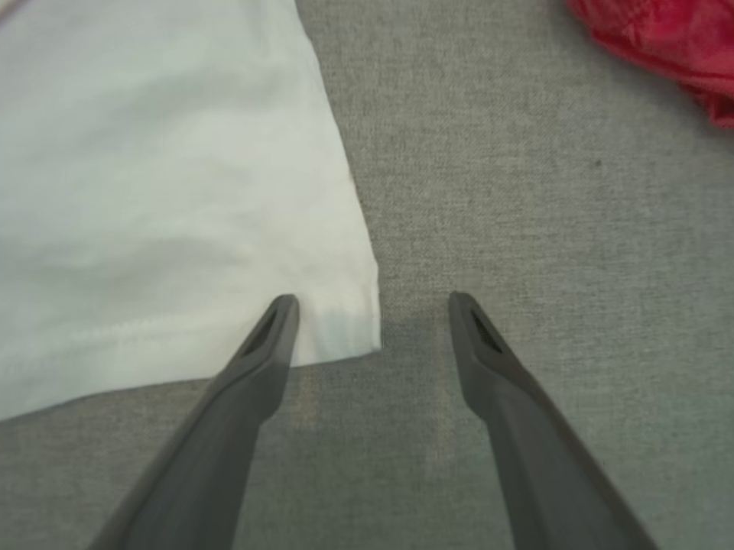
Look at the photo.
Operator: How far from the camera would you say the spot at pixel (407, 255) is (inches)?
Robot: 4.3 inches or so.
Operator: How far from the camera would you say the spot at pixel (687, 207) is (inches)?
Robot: 4.7 inches or so.
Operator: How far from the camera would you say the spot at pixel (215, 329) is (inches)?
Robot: 4.0 inches or so.
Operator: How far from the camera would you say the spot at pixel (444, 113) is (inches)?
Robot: 4.5 inches or so.
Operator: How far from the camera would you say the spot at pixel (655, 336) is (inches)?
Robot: 4.6 inches or so.
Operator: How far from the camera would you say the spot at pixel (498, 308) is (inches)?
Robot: 4.4 inches or so.
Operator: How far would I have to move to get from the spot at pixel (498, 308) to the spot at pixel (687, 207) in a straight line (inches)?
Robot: Best guess: 2.8 inches.
